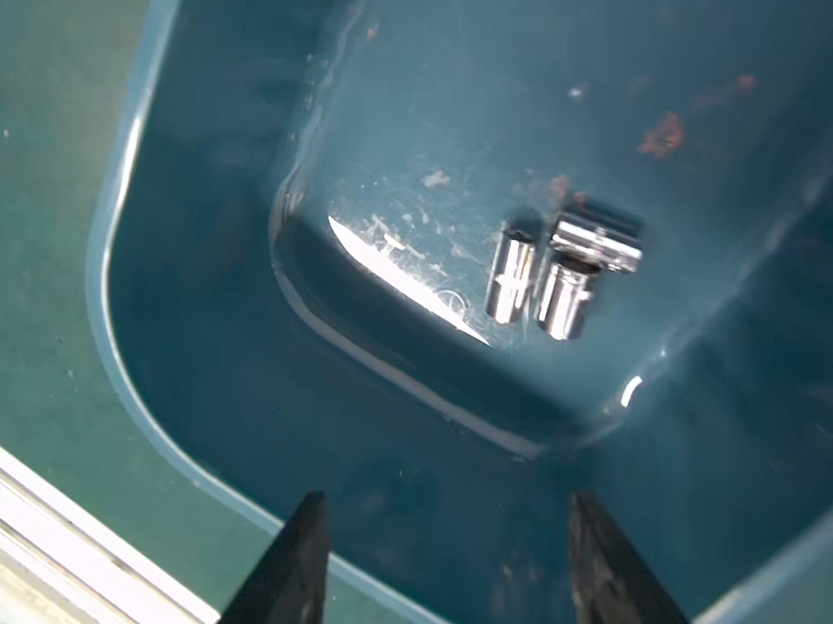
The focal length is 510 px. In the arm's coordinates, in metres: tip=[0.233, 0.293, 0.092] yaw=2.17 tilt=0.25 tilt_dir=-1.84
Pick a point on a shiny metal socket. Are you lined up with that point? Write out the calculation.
Shiny metal socket: at (509, 281)
Where the gripper would land: (476, 341)
Offset right in the picture ≈ 0.011 m
Offset up in the picture ≈ 0.023 m
Picture right, in the arm's axes = (cos(yaw), sin(yaw)) = (cos(2.17), sin(2.17)) = (-0.564, 0.826)
Picture up, in the arm's axes = (-sin(yaw), cos(yaw)) = (-0.826, -0.564)
Move = offset right × picture right + offset up × picture up = 0.011 × (-0.564, 0.826) + 0.023 × (-0.826, -0.564) = (-0.025, -0.004) m
Target = tip + move = (0.233, 0.293) + (-0.025, -0.004) = (0.208, 0.289) m
Distance to move = √((-0.025)² + (-0.004)²) = 0.025 m
Lined up (within 0.02 m)? 0.025 ≥ 0.02, so no
